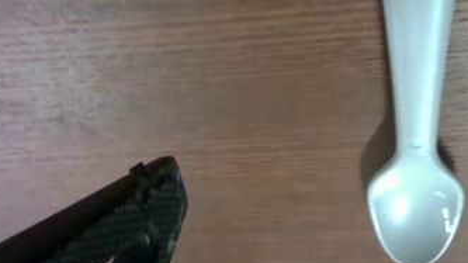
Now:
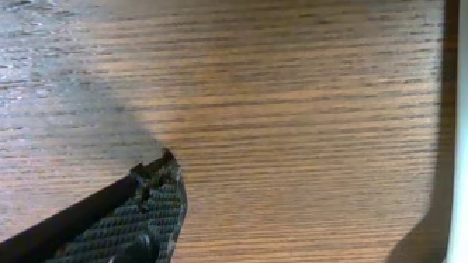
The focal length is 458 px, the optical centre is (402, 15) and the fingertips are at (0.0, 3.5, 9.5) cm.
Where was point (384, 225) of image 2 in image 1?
[355, 126]
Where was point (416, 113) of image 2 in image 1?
[365, 26]
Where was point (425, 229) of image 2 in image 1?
[384, 129]
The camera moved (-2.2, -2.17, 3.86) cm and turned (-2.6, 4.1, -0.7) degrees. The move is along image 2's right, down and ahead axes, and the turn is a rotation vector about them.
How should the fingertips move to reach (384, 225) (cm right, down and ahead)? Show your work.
Match in image 1: (355, 126)
Lens distortion: small
Corrected for the turn = (355, 126) rotated by (2.6, -4.1, 0.7) degrees = (321, 104)
Parallax in y = 104 - 225 = -121 px
Pixels from centre = 104 - 15 = 89 px
Depth = (focal length * move down - pixels from centre * move ahead) / parallax = (458 * (-2.17) - 89 * 3.86) / (-121) = (-993.86 - 343.54) / (-121) = -1337.4 / (-121) = 11.1 cm
Right of the camera = (x - centre x) * depth / focal length = (384 - 402) * 11.1 / 458 = -0.4 cm
Down from the camera = (y - centre y) * depth / focal length = (225 - 15) * 11.1 / 458 = 5.1 cm
From the fingertips = (right, down, depth) - fingertips = (-0.4, 5.1, 11.1) - (0.0, 3.5, 9.5) = (-0.4, 1.6, 1.6) cm
Between the fingers? no
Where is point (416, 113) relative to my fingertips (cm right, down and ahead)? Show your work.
Match in image 1: (365, 26)
Lens distortion: small
Corrected for the turn = (365, 26) rotated by (2.6, -4.1, 0.7) degrees = (332, 5)
Parallax in y = 5 - 113 = -108 px
Pixels from centre = 5 - 15 = -10 px
Depth = (focal length * move down - pixels from centre * move ahead) / parallax = (458 * (-2.17) - (-10) * 3.86) / (-108) = (-993.86 - (-38.6)) / (-108) = -955.26 / (-108) = 8.8 cm
Right of the camera = (x - centre x) * depth / focal length = (416 - 402) * 8.8 / 458 = 0.3 cm
Down from the camera = (y - centre y) * depth / focal length = (113 - 15) * 8.8 / 458 = 1.9 cm
From the fingertips = (right, down, depth) - fingertips = (0.3, 1.9, 8.8) - (0.0, 3.5, 9.5) = (0.3, -1.6, -0.7) cm
Between the fingers? maybe
